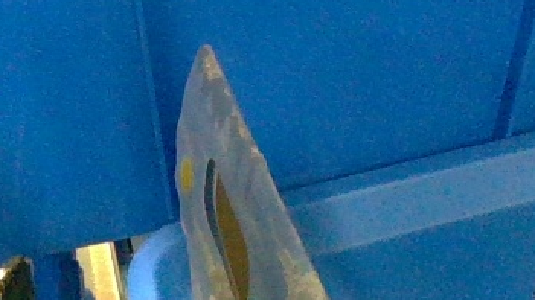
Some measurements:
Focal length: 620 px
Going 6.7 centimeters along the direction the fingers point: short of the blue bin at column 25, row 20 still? yes
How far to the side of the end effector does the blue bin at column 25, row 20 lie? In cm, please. left by 8.7
